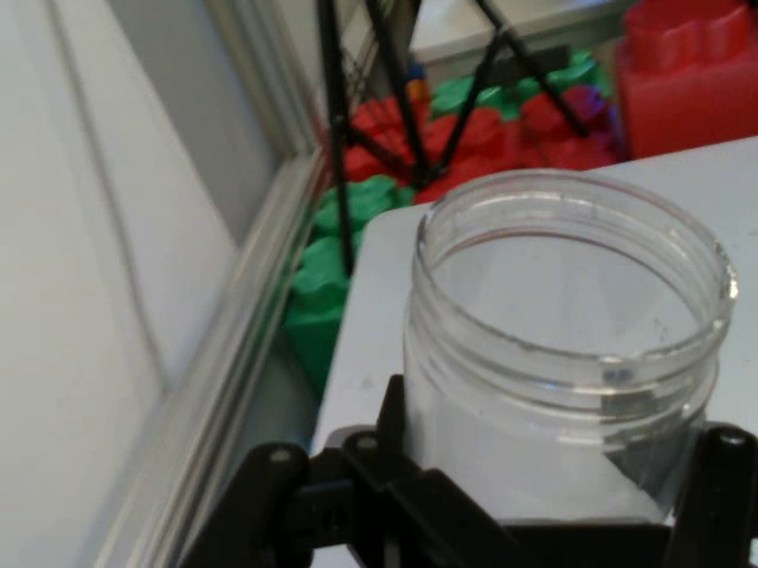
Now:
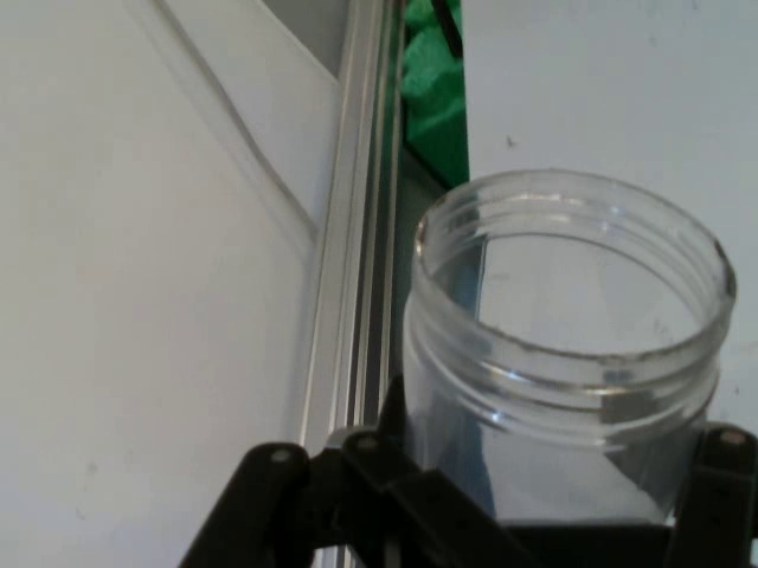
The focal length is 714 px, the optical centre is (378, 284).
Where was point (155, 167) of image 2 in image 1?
[32, 293]
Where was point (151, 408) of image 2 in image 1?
out of view
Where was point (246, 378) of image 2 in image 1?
[37, 530]
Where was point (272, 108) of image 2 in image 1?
[168, 262]
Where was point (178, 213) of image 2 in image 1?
[35, 343]
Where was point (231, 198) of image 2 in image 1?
[94, 339]
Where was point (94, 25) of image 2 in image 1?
[29, 147]
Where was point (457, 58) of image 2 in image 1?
[349, 277]
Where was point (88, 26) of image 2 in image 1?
[23, 147]
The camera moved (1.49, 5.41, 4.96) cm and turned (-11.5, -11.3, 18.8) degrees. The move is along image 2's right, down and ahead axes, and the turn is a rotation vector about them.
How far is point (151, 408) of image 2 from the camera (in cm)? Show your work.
Match in image 1: out of view, so can't triangulate
Estimated depth ≈ 50.8 cm
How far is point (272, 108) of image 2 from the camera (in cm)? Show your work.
Match in image 1: (168, 262)
Lens distortion: small
With the camera's turn undone = (168, 262) rotated by (11.5, 11.3, -18.8) degrees = (291, 167)
Parallax in y = 167 − 108 = 59 px
Pixels from centre = 167 − 284 = -117 px
Depth = (focal length × move down − pixels from centre × move ahead) ÷ parallax = (714 × 5.41 − (-117) × 4.96) ÷ 59 = (3862.74 − (-580.32)) ÷ 59 = 4443.06 ÷ 59 = 75.3 cm
